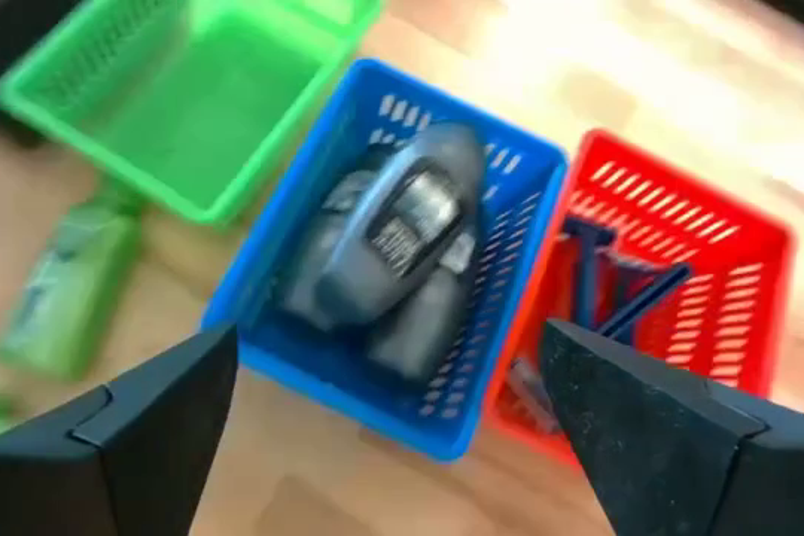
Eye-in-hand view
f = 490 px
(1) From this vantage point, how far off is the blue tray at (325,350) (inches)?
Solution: Approximately 8.8 inches.
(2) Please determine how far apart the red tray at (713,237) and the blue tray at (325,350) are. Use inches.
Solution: Approximately 8.1 inches.
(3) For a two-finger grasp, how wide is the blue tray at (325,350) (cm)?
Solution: Approximately 10.8 centimeters.
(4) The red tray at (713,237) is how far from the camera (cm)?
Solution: Approximately 24.5 centimeters.
